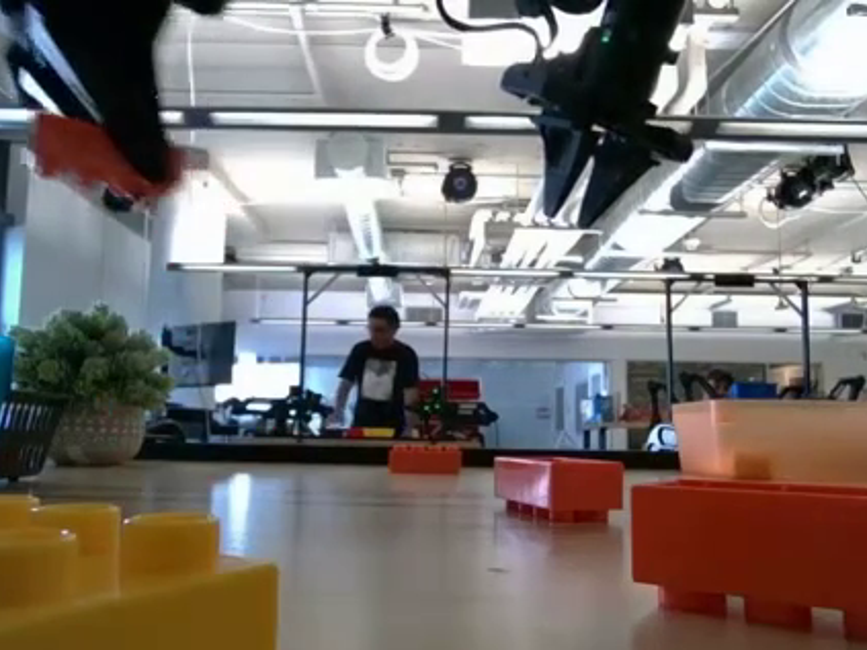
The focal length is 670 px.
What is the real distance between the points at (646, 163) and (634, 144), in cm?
1.9
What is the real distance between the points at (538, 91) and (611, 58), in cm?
8.1
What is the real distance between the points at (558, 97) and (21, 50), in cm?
32.5
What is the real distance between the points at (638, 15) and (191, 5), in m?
0.321
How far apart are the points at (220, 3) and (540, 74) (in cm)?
21.9
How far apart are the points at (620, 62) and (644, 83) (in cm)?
2.5
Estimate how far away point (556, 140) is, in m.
0.528
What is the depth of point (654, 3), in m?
0.486
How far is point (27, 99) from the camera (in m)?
0.365
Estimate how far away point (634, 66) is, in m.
0.498
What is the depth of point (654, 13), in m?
0.488
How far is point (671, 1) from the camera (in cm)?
48.8
